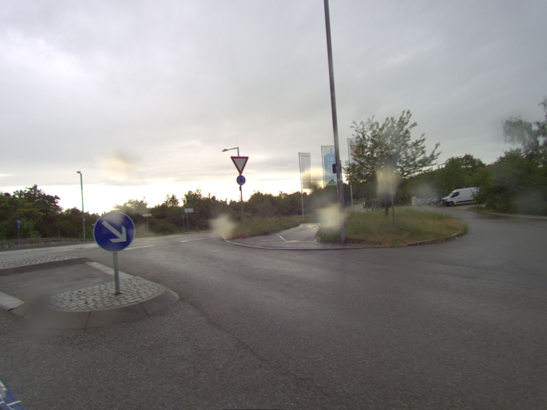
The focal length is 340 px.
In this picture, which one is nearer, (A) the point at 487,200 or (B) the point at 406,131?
(B) the point at 406,131

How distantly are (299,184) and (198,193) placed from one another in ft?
102

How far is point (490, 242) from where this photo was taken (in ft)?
35.7

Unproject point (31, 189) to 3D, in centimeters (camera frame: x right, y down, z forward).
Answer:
(-3530, -226, 4807)

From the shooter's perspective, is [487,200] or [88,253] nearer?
[88,253]

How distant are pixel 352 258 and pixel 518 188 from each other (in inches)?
1252

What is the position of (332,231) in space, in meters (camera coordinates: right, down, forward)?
(2.17, 0.94, 12.71)

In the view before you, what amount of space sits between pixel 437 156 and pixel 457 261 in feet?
56.6

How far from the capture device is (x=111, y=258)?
9.56 metres

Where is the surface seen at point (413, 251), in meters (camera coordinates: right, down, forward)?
(3.73, 1.22, 9.28)

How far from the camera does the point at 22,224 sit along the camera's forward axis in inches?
1615

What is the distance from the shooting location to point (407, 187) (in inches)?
888

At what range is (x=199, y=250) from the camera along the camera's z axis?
10632 mm

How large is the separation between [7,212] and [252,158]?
44973 millimetres

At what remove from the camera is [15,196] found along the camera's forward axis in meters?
43.4

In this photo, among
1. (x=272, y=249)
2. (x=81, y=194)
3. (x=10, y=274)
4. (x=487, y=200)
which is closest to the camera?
(x=10, y=274)

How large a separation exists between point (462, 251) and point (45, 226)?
55410 millimetres

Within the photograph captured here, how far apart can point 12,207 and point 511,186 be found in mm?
57844

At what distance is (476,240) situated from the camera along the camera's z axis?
11431 mm

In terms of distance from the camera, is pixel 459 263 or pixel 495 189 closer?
pixel 459 263

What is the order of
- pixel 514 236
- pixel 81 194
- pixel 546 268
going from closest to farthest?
pixel 546 268, pixel 514 236, pixel 81 194

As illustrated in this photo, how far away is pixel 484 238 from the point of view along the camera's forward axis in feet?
38.8

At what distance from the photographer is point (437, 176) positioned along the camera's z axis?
56.7m
